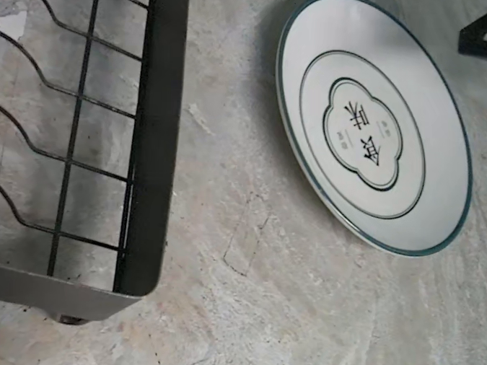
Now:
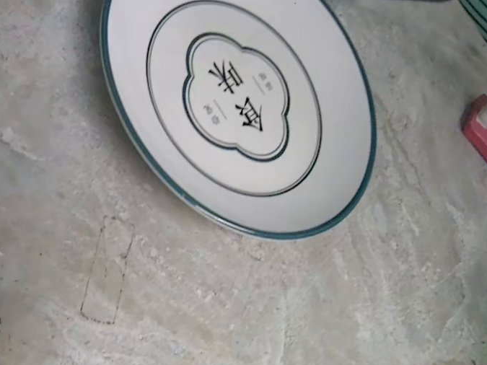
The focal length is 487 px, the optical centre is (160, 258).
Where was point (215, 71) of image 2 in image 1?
[349, 108]
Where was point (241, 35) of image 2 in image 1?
[372, 87]
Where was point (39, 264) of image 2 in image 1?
[200, 211]
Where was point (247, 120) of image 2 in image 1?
[368, 154]
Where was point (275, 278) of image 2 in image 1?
[370, 286]
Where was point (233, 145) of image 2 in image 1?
[355, 169]
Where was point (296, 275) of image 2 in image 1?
[387, 289]
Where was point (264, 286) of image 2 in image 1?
[361, 289]
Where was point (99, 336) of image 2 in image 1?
[233, 282]
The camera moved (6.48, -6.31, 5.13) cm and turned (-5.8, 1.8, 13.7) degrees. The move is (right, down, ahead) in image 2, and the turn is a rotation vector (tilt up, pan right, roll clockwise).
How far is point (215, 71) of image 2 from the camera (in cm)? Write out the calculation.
Same point in image 1: (349, 108)
Lens distortion: small, but non-square pixels can throw off triangulation
Depth ≈ 32.2 cm
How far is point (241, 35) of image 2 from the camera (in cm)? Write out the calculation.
Same point in image 1: (372, 87)
Lens distortion: small, but non-square pixels can throw off triangulation
Depth ≈ 33.9 cm
